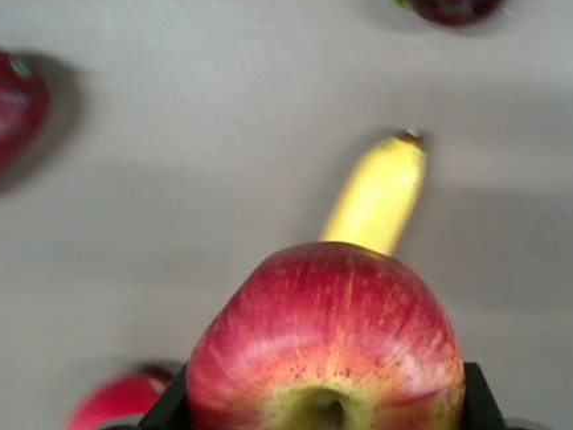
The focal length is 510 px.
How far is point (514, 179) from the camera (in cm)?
30.3
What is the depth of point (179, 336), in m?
0.334
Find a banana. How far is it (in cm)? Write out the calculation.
Position in the image: (376, 195)
Edges: (349, 176), (413, 207)
Apparent span = √((413 − 349)² + (207 − 176)²) = 71 px
Physical span ≈ 3.8 cm
Distance from the camera = focal length × physical span ÷ apparent span = 510 × 3.8 ÷ 71 = 27.3 cm
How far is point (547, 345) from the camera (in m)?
0.329
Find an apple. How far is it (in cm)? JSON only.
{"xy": [326, 377], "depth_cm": 11.7}
